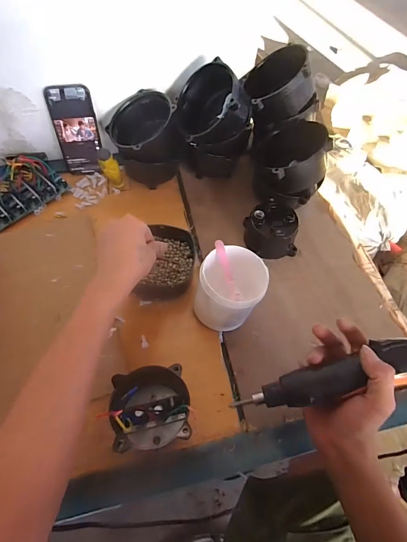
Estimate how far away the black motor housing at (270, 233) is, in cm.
57.3
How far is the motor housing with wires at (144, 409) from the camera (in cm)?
40.8
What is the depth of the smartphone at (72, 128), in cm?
61.8
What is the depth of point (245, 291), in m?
0.432
